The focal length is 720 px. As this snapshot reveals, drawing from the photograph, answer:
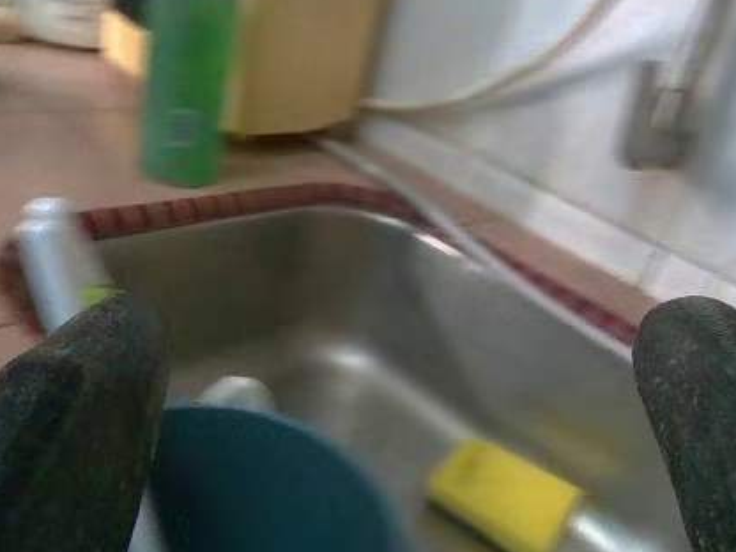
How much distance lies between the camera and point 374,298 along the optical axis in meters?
0.60

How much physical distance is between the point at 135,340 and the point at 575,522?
1.586 feet

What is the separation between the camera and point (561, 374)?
50.2 centimetres

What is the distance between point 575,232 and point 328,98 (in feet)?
0.81

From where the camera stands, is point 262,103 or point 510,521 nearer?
point 510,521

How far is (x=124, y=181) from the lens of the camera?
19.64 inches

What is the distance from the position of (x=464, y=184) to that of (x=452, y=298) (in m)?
0.13

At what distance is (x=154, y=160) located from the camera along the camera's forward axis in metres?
0.50

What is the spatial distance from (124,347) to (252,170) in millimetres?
500

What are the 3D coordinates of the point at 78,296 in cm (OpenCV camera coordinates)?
(-6.4, 0.5, 15.7)

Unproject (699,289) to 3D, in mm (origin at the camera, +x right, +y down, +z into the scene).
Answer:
(242, 10, 519)

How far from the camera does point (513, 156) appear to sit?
60.2cm

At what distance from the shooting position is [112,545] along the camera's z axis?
7.5cm

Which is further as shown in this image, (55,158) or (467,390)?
(467,390)

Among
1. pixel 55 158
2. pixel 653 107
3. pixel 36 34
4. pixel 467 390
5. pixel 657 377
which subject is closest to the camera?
pixel 657 377

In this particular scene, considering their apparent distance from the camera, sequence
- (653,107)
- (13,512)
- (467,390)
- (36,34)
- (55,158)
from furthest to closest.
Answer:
(36,34) > (467,390) > (55,158) > (653,107) > (13,512)

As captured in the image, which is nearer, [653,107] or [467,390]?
[653,107]

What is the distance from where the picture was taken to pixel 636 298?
1.752ft

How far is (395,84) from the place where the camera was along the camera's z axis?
0.67 meters

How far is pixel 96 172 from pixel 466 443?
335mm

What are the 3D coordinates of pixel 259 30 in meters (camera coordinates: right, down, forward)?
(-0.083, -0.186, 0.543)

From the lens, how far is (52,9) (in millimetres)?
734

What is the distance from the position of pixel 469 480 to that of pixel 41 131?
0.41 meters
